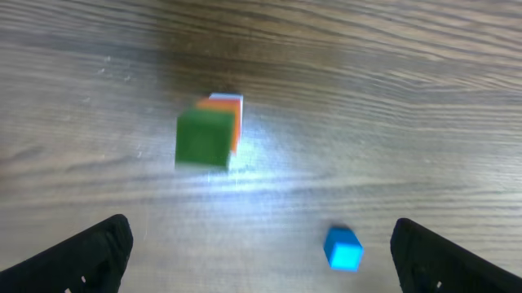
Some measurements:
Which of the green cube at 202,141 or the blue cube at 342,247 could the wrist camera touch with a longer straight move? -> The blue cube
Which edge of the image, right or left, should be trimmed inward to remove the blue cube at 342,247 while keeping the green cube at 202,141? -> Right
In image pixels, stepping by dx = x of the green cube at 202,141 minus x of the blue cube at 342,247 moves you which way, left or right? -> Left
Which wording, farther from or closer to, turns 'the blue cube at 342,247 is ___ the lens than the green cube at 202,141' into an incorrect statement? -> Closer to
